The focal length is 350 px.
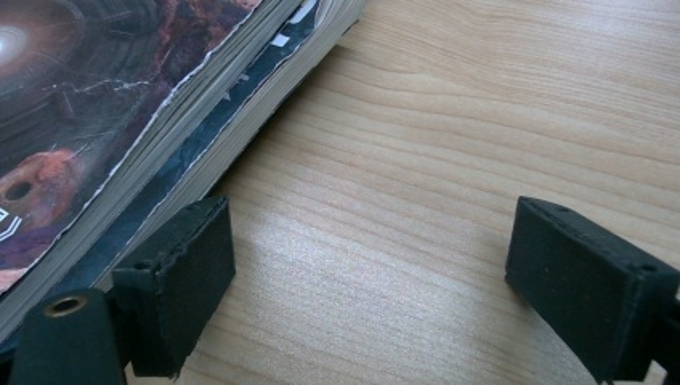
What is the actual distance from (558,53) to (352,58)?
86 mm

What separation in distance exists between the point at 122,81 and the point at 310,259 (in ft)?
0.231

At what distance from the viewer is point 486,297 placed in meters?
0.098

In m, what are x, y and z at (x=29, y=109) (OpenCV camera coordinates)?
(-0.078, -0.021, 0.087)

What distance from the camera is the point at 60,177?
7.7 centimetres

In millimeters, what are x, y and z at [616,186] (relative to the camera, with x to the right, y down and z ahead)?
(91, -2, 114)

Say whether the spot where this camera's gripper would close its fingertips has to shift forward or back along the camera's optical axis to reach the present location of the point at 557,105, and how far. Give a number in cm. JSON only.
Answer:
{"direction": "forward", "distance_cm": 1.9}

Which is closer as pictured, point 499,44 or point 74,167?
point 74,167

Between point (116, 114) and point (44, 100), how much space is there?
0.021m

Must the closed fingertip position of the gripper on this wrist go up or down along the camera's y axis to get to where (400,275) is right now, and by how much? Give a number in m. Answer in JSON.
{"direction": "down", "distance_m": 0.018}

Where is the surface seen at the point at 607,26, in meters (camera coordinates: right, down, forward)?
(0.118, -0.073, 0.152)

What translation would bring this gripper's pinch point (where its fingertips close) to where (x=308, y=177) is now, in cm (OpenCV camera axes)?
(-1.9, -1.2, 0.5)

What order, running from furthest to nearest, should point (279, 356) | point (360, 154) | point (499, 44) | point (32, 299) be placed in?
point (499, 44), point (360, 154), point (279, 356), point (32, 299)

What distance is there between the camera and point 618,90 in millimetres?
134

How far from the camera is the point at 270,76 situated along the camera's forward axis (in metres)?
0.101

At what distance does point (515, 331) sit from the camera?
9.4 cm

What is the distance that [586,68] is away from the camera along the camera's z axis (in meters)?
0.140

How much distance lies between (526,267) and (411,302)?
0.032 m

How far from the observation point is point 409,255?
104 mm

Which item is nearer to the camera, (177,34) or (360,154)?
(177,34)

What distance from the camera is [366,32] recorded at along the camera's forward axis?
0.152m

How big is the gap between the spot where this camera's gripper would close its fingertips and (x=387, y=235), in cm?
1.0

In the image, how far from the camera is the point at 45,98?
3.50 inches

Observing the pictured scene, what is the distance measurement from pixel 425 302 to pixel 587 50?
5.11 inches

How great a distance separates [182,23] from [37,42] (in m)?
0.041

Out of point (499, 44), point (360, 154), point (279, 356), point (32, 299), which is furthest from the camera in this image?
point (499, 44)
